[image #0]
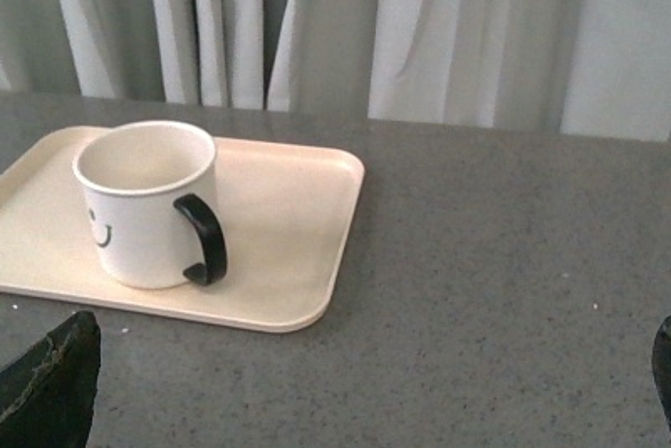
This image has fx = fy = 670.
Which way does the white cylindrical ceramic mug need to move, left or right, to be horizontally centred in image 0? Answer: right
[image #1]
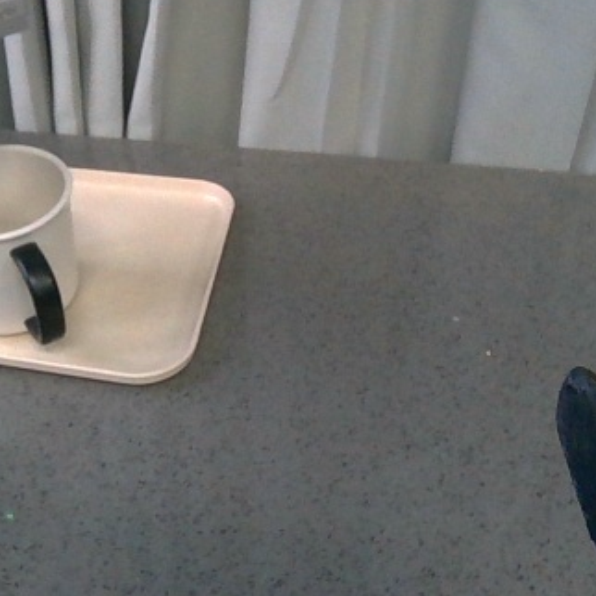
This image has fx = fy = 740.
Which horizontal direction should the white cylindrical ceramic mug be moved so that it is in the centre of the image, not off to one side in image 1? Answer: right
